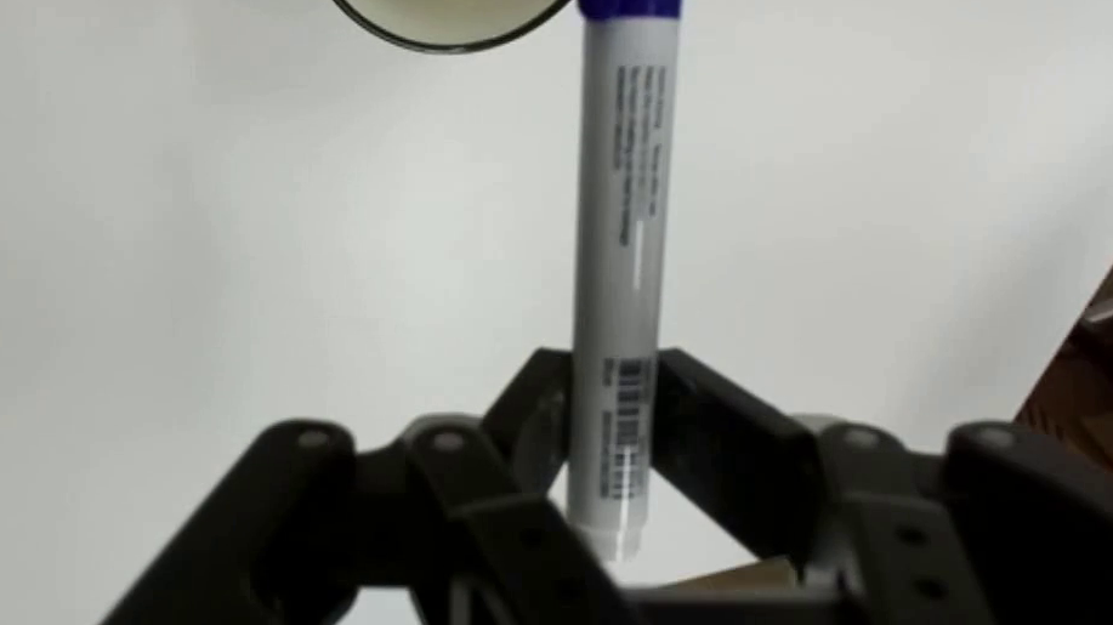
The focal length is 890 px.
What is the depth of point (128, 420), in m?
0.472
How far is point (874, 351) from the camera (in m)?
0.596
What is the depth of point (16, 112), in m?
0.350
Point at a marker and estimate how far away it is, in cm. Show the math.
Position in the image: (619, 311)
Edges: (579, 201), (665, 207)
Span in the image = √((665 − 579)² + (207 − 201)²) = 86 px
Real span ≈ 1.4 cm
Depth = focal length × real span / span in the image = 890 × 1.4 / 86 = 14.5 cm
